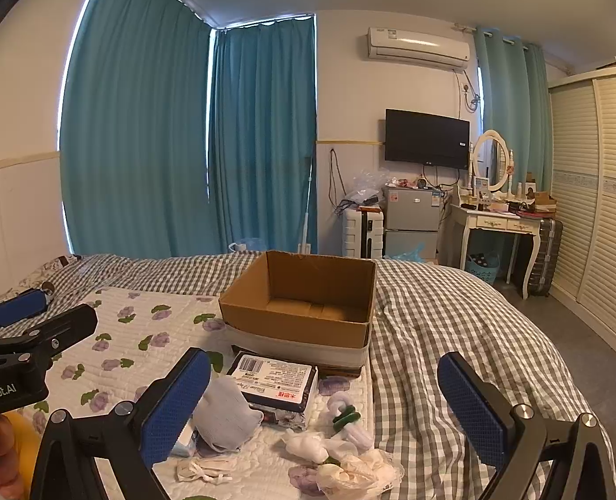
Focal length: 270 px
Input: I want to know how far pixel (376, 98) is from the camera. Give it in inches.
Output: 77.1
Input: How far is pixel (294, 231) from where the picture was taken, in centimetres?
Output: 237.2
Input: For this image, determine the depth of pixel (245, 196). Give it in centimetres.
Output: 234.0
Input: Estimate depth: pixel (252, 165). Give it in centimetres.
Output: 226.6
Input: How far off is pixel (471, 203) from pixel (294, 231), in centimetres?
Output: 149.7
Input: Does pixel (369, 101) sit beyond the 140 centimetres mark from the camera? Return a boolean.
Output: true
